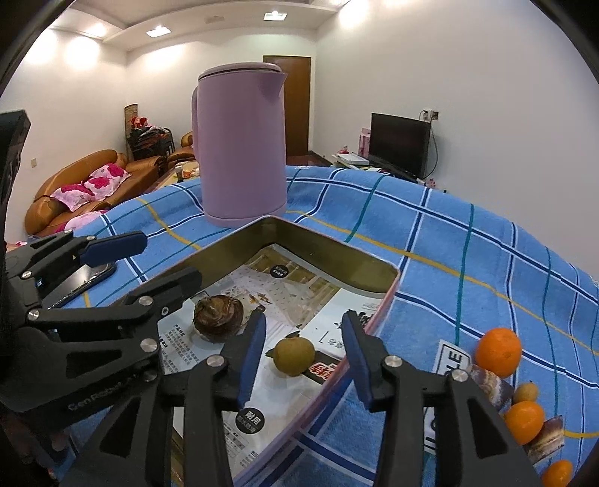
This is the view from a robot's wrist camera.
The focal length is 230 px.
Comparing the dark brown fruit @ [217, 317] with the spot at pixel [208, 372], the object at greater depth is the dark brown fruit @ [217, 317].
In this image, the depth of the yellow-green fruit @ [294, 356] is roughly fourteen centimetres.
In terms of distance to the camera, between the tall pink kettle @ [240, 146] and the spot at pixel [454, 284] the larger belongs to the tall pink kettle @ [240, 146].
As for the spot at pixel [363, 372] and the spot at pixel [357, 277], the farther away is the spot at pixel [357, 277].
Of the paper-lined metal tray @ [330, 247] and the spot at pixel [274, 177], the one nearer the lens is the paper-lined metal tray @ [330, 247].
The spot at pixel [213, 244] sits twenty centimetres from the camera.
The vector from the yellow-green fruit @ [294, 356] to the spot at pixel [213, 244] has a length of twelve centimetres.
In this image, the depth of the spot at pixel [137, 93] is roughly two hundred fifty-three centimetres.
